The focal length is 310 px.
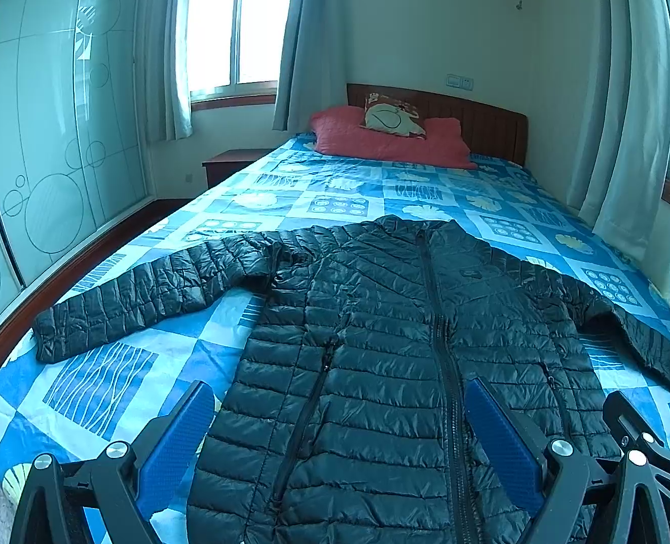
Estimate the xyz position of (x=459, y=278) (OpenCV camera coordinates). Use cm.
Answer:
(22.5, 0.9, 53.0)

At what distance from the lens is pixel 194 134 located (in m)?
2.016

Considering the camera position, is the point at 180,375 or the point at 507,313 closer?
the point at 180,375

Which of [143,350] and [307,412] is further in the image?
[143,350]

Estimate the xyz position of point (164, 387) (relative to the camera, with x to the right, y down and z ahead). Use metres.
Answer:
(-0.209, 0.136, 0.318)

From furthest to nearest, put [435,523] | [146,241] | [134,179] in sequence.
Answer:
[134,179] > [146,241] > [435,523]

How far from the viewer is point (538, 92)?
1.351 meters

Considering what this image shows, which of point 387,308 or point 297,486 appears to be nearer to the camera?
point 297,486

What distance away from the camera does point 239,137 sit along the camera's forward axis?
199.0cm

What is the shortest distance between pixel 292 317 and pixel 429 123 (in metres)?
1.570

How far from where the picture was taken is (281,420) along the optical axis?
285 millimetres

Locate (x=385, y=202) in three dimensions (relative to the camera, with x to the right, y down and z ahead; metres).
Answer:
(0.148, -0.205, 0.888)

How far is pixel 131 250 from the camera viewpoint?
1.935 ft

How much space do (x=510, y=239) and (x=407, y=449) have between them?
2.173 feet

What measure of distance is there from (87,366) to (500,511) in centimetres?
52.9

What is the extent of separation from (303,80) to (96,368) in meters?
1.835

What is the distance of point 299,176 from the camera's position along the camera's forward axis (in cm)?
109.0

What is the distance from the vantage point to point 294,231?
2.112ft

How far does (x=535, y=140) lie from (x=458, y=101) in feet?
1.705

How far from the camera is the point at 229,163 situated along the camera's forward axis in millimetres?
1743

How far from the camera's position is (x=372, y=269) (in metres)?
0.532

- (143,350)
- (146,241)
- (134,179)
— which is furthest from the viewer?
(134,179)

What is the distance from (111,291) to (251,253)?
0.272m
